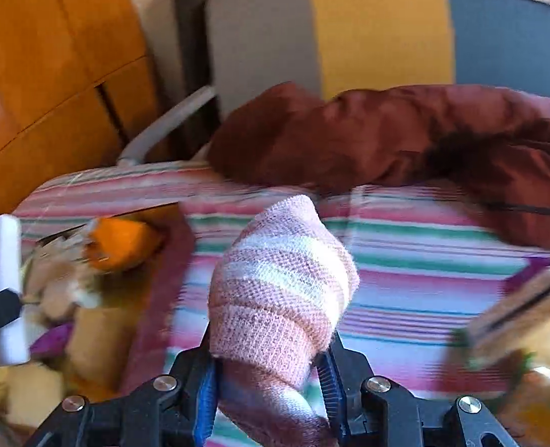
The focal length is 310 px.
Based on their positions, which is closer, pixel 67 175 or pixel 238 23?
pixel 67 175

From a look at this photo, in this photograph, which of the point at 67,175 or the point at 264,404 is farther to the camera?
the point at 67,175

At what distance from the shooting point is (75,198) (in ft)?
1.872

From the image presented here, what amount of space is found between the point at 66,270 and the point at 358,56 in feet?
2.710

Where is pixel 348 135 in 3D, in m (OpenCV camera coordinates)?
(0.076, -0.092, 0.309)

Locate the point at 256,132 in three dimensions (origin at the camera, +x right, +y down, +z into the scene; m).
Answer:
(-0.022, -0.112, 0.370)

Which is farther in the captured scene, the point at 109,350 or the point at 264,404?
the point at 109,350

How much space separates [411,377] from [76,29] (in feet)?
4.659

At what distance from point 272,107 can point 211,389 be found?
352mm

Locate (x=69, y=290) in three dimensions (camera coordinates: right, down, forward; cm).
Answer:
(-21.4, 6.6, 26.7)

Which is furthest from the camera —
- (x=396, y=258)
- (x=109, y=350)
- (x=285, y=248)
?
(x=396, y=258)

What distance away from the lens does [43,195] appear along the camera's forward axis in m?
0.667

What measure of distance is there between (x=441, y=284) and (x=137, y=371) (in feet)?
0.867

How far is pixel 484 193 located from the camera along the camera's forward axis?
289 mm

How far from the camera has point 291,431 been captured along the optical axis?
0.249ft

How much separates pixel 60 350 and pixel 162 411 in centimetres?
25.7

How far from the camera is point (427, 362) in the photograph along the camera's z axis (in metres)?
0.200

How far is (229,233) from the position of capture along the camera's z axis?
354 mm

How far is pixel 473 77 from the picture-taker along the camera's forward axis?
63.3cm

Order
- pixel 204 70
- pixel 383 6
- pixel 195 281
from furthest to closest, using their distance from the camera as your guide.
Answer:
pixel 204 70, pixel 383 6, pixel 195 281

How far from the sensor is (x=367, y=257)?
287mm

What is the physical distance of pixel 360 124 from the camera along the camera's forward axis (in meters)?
0.304

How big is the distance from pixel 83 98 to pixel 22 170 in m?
0.379
